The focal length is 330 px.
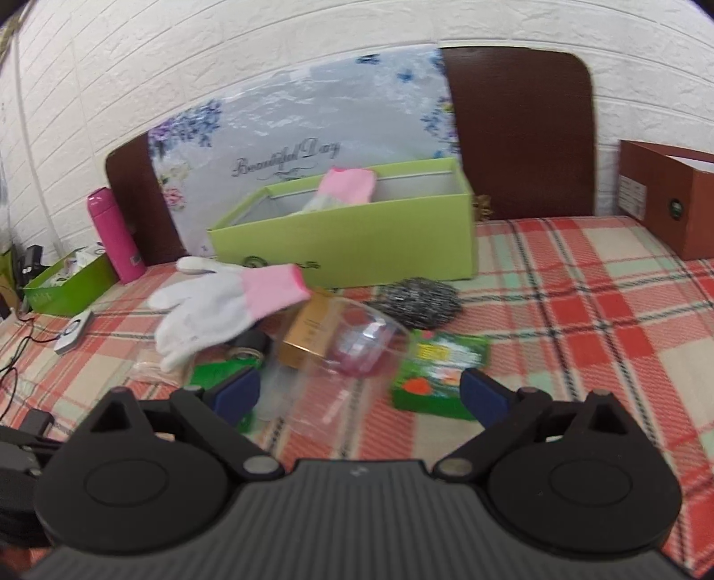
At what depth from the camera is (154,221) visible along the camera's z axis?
1.784 feet

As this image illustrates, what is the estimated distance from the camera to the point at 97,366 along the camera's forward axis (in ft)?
1.03

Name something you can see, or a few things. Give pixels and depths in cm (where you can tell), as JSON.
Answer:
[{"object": "clear plastic cup", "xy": [353, 357]}, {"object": "pink bottle", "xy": [114, 232], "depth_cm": 50.7}, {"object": "steel scourer", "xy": [420, 304], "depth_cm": 25.7}, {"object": "brown box", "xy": [670, 201]}]

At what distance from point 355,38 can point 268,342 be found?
15.83 inches

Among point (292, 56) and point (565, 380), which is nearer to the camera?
point (565, 380)

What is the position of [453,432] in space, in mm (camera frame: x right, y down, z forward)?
(60, 90, 188)

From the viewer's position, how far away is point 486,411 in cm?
10.5

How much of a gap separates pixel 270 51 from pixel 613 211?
583mm

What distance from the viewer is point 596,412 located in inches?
2.74

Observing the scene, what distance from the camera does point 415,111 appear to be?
1.250ft

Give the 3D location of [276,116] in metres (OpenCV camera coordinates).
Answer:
(-0.114, -0.241, 0.412)

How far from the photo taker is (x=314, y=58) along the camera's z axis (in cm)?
38.1

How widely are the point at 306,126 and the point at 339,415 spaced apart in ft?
1.22

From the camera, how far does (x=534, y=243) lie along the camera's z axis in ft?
1.14

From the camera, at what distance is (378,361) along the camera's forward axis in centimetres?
24.1

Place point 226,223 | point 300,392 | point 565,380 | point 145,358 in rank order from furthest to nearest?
point 226,223, point 145,358, point 300,392, point 565,380

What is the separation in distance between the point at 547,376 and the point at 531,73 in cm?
37.4

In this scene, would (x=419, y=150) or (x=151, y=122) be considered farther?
(x=151, y=122)
